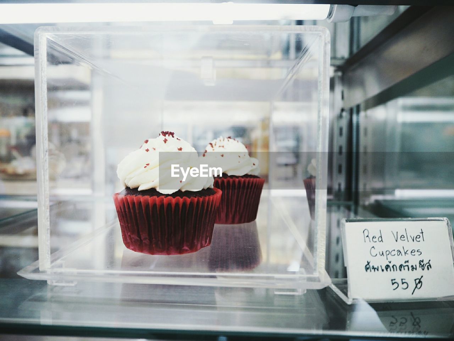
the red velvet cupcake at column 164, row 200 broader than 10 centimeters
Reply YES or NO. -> NO
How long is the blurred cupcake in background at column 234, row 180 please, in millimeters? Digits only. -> 73
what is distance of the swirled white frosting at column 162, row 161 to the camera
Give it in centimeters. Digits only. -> 31.5
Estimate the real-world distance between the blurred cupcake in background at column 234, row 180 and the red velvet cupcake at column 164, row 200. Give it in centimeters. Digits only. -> 10.5
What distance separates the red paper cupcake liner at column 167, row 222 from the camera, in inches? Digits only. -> 12.5
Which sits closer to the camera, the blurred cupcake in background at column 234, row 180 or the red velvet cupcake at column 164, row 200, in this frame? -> red velvet cupcake
